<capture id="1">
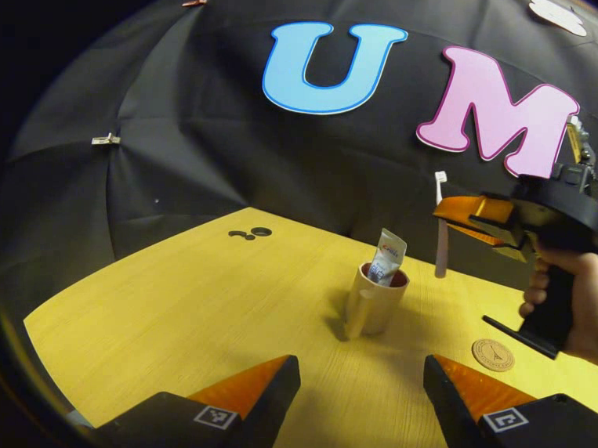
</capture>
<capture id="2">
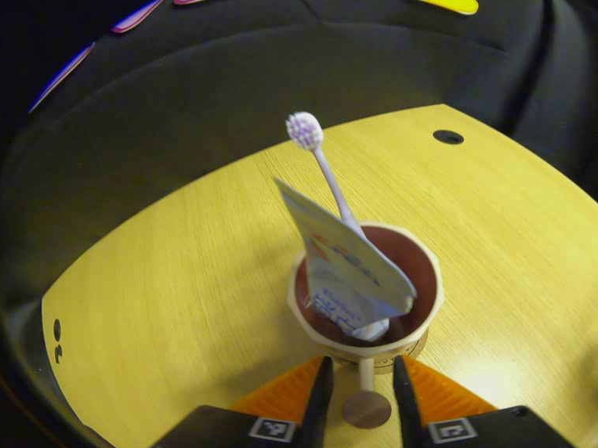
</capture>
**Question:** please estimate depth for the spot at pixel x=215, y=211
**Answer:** 34.3 cm

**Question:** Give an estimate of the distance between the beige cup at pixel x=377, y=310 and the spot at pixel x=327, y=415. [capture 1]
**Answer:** 18.4 cm

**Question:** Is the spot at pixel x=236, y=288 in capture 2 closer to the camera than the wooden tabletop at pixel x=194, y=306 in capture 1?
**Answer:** Yes

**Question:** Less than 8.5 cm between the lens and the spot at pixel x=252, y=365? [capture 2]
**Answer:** No

